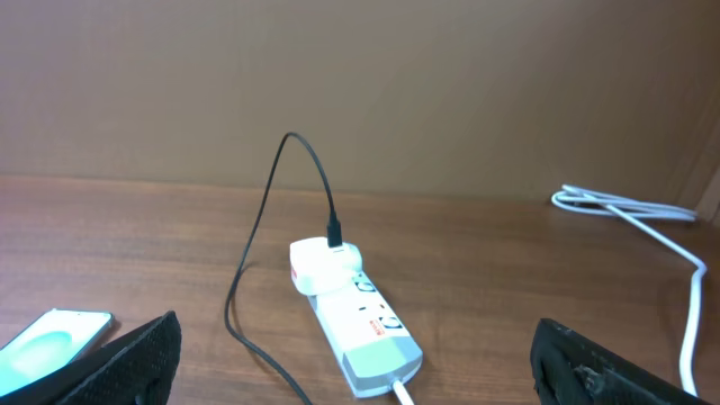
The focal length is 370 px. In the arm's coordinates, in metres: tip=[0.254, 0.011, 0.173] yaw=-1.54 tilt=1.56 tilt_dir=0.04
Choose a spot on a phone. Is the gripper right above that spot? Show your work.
Phone: pixel (63, 333)
Going straight down, the gripper lands: below the picture
Offset right in the picture: about -0.252 m
Offset up in the picture: about 0.164 m
Picture right, in the arm's axes = (cos(yaw), sin(yaw)) = (cos(-1.54), sin(-1.54)) = (0.031, -1.000)
Picture up, in the arm's axes = (-sin(yaw), cos(yaw)) = (1.000, 0.031)
Move = offset right * picture right + offset up * picture up = -0.252 * (0.031, -1.000) + 0.164 * (1.000, 0.031) = (0.156, 0.257) m
New position = tip + move = (0.254, 0.011) + (0.156, 0.257) = (0.410, 0.268) m
Distance to move = sqrt(0.156^2 + 0.257^2) = 0.301 m
Lined up (within 0.02 m)? 0.301 >= 0.02, so no
